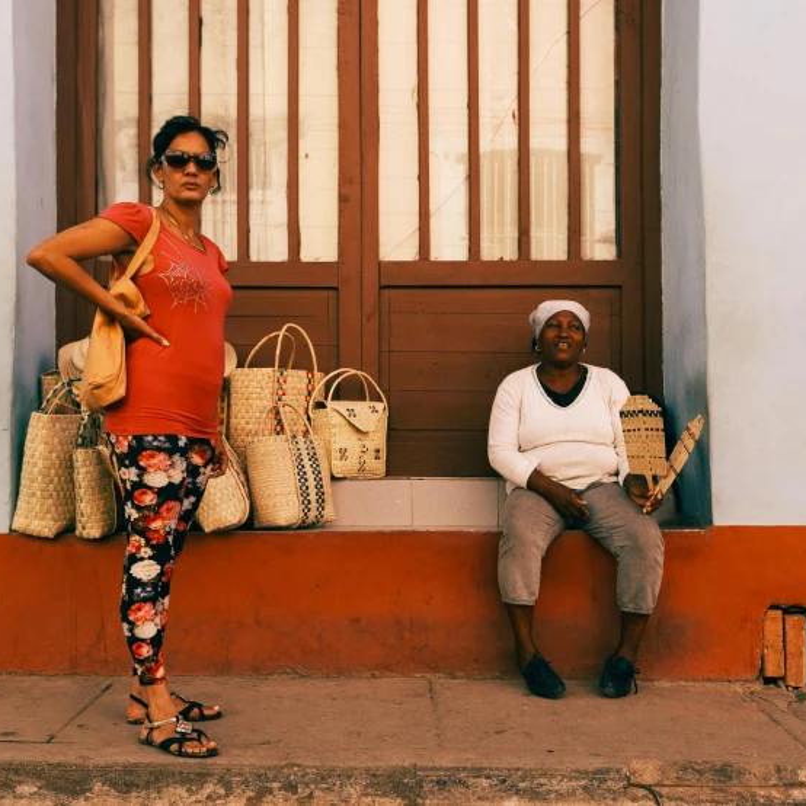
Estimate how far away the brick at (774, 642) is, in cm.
425.0
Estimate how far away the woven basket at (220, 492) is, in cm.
420.3
